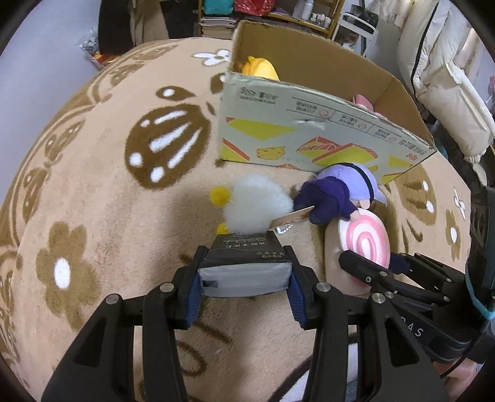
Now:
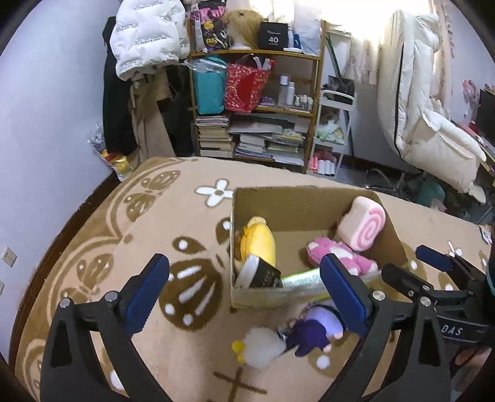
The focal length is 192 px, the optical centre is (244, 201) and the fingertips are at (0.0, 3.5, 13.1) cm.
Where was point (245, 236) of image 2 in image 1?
[249, 63]
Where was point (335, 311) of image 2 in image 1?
[358, 169]
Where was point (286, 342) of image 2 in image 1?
[293, 203]
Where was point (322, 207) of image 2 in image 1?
[338, 72]
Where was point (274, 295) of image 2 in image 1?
[287, 106]
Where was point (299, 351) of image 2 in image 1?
[315, 217]
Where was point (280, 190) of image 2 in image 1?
[294, 34]
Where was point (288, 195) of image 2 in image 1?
[302, 43]
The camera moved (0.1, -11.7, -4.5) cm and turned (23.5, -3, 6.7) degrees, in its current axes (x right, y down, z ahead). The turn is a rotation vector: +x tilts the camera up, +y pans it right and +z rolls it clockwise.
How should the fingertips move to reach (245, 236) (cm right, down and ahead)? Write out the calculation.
Match in image 1: (249, 63)
Lens distortion: too large to triangulate
Estimated depth ≈ 25.4 cm
Right of the camera = (x − centre x) × depth / focal length = (245 − 244) × 25.4 / 192 = 0.1 cm
Down from the camera = (y − centre y) × depth / focal length = (236 − 201) × 25.4 / 192 = 4.6 cm
From the fingertips = (right, down, depth) − fingertips = (0.1, 4.6, 25.4) − (0.0, 3.5, 13.1) = (0.1, 1.1, 12.3) cm
Between the fingers? no
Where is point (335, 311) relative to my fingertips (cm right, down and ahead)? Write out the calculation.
Match in image 1: (358, 169)
Lens distortion: too large to triangulate
Estimated depth ≈ 19.6 cm
Right of the camera ≈ 11.6 cm
Down from the camera ≈ 14.1 cm
From the fingertips = (right, down, depth) − fingertips = (11.6, 14.1, 19.6) − (0.0, 3.5, 13.1) = (11.6, 10.6, 6.5) cm
Between the fingers? no
